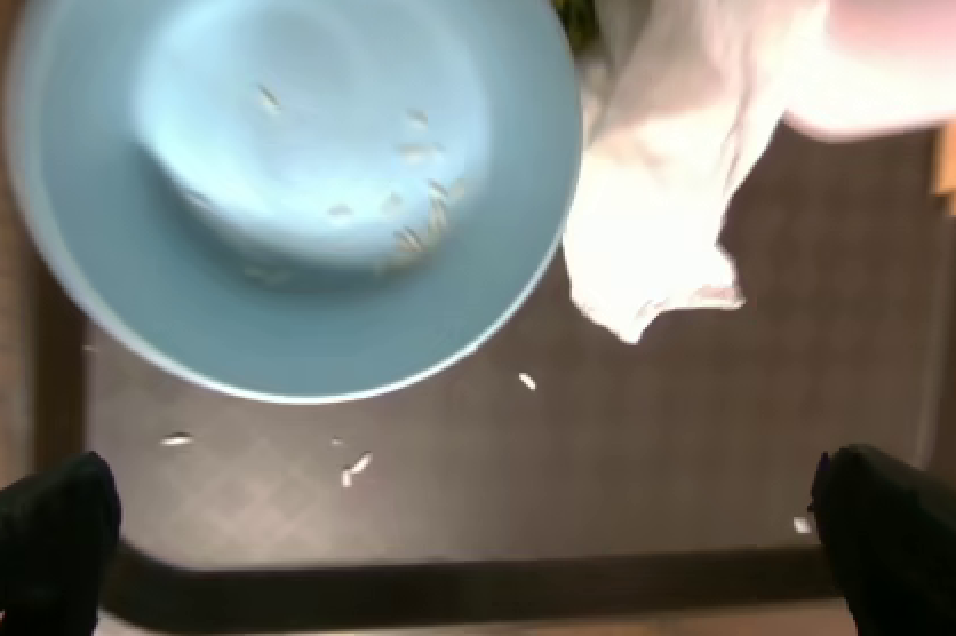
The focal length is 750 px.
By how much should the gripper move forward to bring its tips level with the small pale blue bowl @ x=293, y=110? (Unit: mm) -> 124 millimetres in the pointing direction.
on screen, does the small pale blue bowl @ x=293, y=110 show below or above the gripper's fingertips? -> The small pale blue bowl @ x=293, y=110 appears above the gripper's fingertips in the image.
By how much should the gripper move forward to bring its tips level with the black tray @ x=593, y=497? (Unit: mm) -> 103 millimetres in the pointing direction.
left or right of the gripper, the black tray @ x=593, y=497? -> Right, as far as I can tell.
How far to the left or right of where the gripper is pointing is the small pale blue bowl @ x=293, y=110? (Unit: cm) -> Probably 4.7 centimetres to the left.
